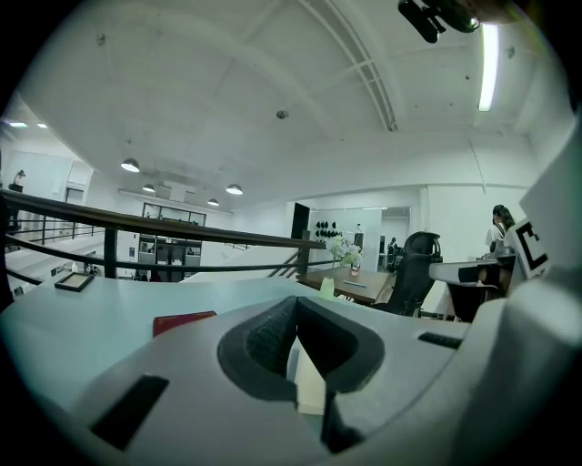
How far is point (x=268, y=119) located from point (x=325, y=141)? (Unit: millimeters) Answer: 1457 millimeters
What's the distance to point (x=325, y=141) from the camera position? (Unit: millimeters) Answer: 3029 millimeters
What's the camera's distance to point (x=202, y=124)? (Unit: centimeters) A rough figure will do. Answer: 229 centimeters
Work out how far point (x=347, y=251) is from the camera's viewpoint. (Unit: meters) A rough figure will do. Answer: 0.47 meters
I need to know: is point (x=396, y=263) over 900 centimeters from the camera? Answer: no
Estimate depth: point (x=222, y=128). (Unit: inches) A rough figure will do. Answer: 100 inches
